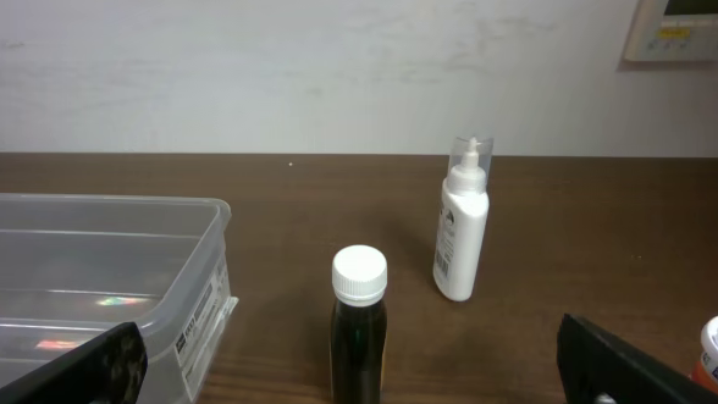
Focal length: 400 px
What lateral offset separates the white spray bottle from the gripper's fingertips in cm? Use signs: + is right.
Answer: 9.7
How far in front of the tool tip does the container located at (x=71, y=265) sit along the approach axis, ignoring sideways offset in cm?
Answer: 21.7
What distance is the white cap located at (x=358, y=261) from the camera at in cm?
Answer: 21.4
From the fingertips, how far forward (along the gripper axis) is the white spray bottle in cm?
Answer: 20.2
Sideways distance, fingertips to the container located at (x=71, y=265) in cm? Count right as positive.
Answer: -23.3
